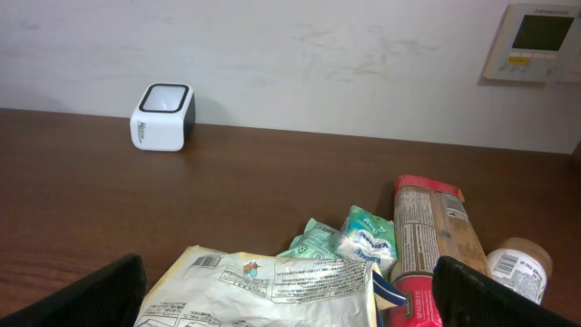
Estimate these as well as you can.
(1) How far apart sideways are the gripper tips and the barcode seen at 505,264, and in what direction?
[A] right: 20.5 cm [B] left: 20.5 cm
Solution: [A]
(2) Along the gripper's pointing direction, how far is the fingertip plane from the barcode seen at 505,264?
[A] 25.9 cm [B] 14.0 cm
Solution: [B]
